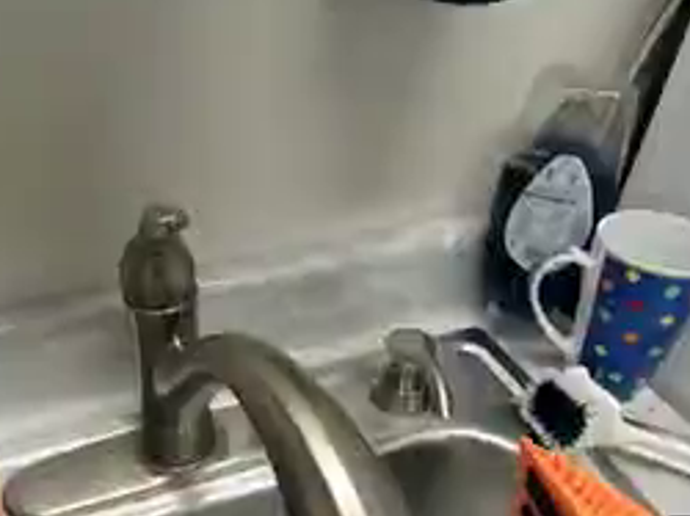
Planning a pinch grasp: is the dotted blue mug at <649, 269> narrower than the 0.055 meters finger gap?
no

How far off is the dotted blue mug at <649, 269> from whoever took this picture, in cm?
Seen from the camera, the dotted blue mug at <649, 269> lies at a depth of 46.4 centimeters.

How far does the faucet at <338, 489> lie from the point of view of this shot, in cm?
Along the camera's viewing axis, the faucet at <338, 489> is 26.1 centimeters out.

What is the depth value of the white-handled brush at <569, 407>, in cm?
Measured from the camera, the white-handled brush at <569, 407> is 49.8 centimeters away.

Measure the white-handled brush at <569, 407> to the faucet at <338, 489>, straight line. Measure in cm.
The 3D distance between the white-handled brush at <569, 407> and the faucet at <338, 489> comes to 31.5 centimeters.

